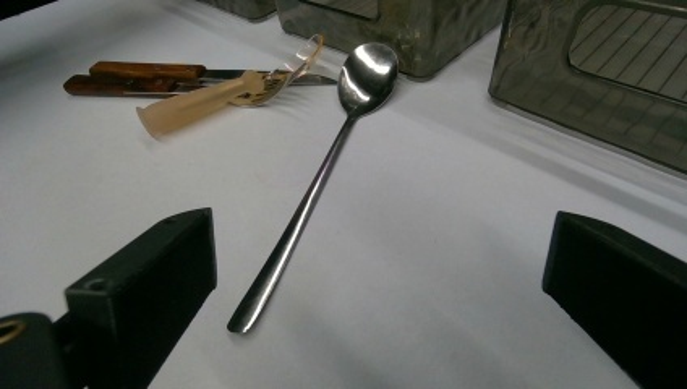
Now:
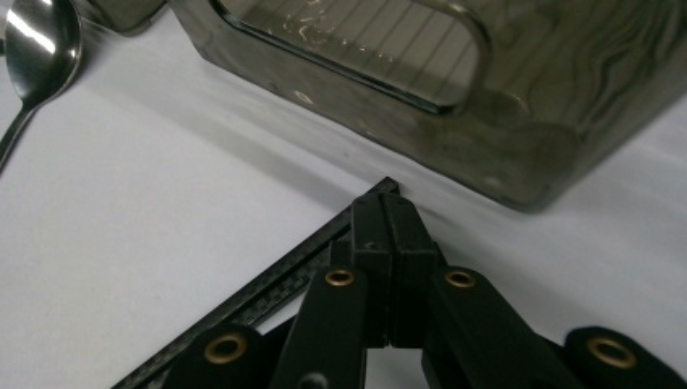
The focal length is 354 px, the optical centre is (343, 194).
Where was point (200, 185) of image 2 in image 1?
[510, 182]
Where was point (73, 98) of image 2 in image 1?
[383, 115]
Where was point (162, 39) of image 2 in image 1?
[447, 86]
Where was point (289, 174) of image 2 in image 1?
[588, 183]
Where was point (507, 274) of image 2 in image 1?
out of view
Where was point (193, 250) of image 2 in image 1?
[519, 225]
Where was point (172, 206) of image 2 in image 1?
[490, 193]
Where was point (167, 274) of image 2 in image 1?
[501, 239]
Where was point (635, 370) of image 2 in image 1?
on the gripper
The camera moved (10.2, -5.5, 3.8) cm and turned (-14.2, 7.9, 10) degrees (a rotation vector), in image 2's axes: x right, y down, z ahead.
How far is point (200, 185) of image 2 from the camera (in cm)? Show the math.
Same point in image 1: (510, 182)
Lens distortion: small
Without the rotation = (510, 182) rotated by (14.2, -7.9, -10) degrees = (448, 70)
Shift in x = 448 - 200 = 248 px
Pixels from centre = 448 - 343 = 105 px
Depth = (focal length * move right - pixels from centre * move ahead) / shift = (354 * 10.2 - 105 * 3.8) / 248 = (3610.8 - 399) / 248 = 3211.8 / 248 = 13.0 cm
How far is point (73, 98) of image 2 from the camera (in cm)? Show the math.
Same point in image 1: (383, 115)
Lens distortion: small
Without the rotation = (383, 115) rotated by (14.2, -7.9, -10) degrees = (312, 14)
Shift in x = 312 - 73 = 239 px
Pixels from centre = 312 - 343 = -31 px
Depth = (focal length * move right - pixels from centre * move ahead) / shift = (354 * 10.2 - (-31) * 3.8) / 239 = (3610.8 - (-117.8)) / 239 = 3728.6 / 239 = 15.6 cm
